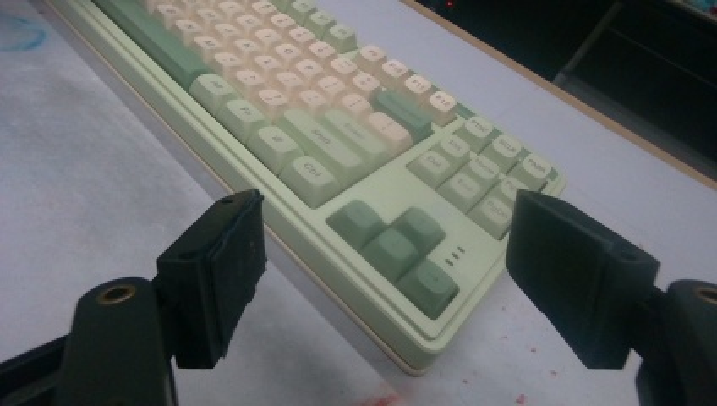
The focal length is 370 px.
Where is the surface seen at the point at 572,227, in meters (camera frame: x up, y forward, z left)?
(-0.005, 0.077, -0.046)

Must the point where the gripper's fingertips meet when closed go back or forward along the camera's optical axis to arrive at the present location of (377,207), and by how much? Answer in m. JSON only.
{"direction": "forward", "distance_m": 0.053}

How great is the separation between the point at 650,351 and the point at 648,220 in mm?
266

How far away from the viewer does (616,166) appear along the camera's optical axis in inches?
12.38

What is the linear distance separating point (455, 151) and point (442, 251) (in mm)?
61

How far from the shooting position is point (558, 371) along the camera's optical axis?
0.525 ft

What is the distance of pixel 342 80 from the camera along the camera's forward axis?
215 millimetres

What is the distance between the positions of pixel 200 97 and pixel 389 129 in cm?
9.6

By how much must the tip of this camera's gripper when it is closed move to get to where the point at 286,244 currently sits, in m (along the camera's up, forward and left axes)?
(-0.014, 0.045, 0.038)

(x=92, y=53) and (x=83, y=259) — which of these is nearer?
(x=83, y=259)

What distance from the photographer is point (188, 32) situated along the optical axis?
0.662 feet

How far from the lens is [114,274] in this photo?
132 millimetres

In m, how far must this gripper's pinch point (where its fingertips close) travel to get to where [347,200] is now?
0.052

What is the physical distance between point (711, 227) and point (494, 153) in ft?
0.766

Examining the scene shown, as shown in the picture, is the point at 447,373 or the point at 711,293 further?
the point at 447,373

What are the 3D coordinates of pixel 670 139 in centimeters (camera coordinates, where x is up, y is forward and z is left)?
(23.1, 130.4, -114.2)

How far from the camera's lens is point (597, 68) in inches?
54.25

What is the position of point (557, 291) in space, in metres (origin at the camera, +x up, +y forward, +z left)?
(-0.020, 0.081, -0.045)

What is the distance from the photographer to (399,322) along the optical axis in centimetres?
13.2

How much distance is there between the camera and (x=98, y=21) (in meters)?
0.201

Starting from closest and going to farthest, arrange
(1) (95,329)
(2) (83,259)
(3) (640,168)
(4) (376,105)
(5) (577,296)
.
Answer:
1. (1) (95,329)
2. (5) (577,296)
3. (2) (83,259)
4. (4) (376,105)
5. (3) (640,168)

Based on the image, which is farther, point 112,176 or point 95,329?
point 112,176

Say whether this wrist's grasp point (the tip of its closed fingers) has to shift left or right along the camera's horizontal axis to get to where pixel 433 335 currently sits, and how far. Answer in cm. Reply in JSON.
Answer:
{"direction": "right", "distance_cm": 1.9}

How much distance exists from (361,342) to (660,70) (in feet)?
5.352

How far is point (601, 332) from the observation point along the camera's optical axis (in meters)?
0.070

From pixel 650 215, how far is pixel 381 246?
0.254m

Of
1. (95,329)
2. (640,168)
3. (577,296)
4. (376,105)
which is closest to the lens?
(95,329)
